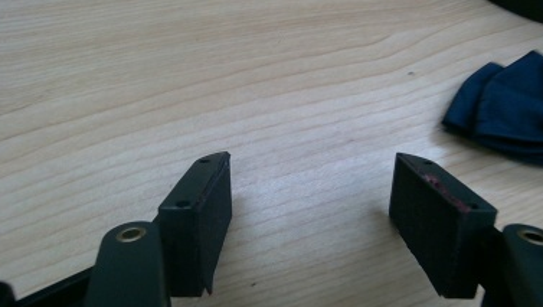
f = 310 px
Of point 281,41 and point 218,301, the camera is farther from point 281,41.
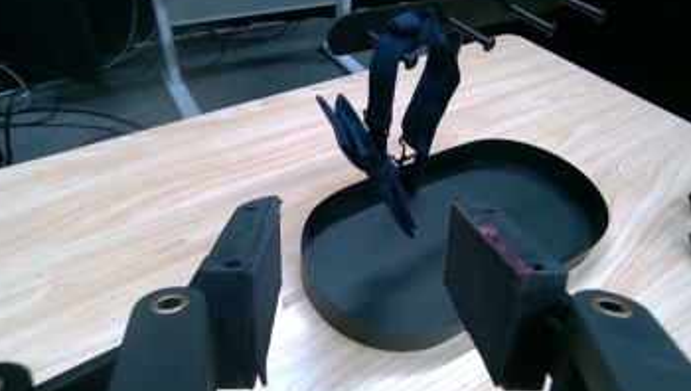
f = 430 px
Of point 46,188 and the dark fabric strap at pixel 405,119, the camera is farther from point 46,188.
